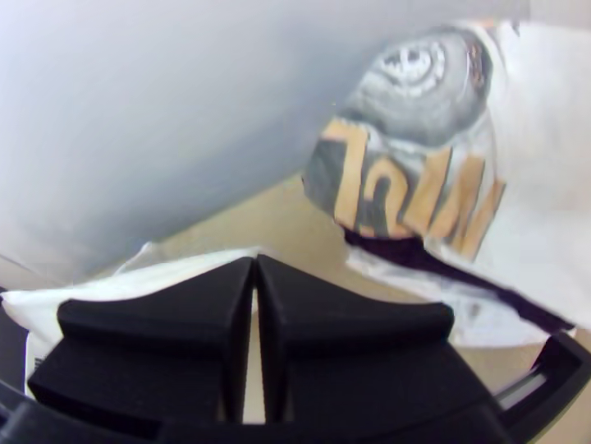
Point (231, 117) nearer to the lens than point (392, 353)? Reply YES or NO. NO
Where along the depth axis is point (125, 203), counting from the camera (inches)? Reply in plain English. Roughly 22.7 inches from the viewpoint.
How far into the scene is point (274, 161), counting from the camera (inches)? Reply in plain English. Depth: 22.7 inches.
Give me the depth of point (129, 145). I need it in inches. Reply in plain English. 17.8 inches from the camera.
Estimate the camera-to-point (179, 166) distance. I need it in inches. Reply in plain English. Close to 20.8 inches.
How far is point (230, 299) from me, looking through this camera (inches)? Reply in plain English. It's 2.3 inches away.
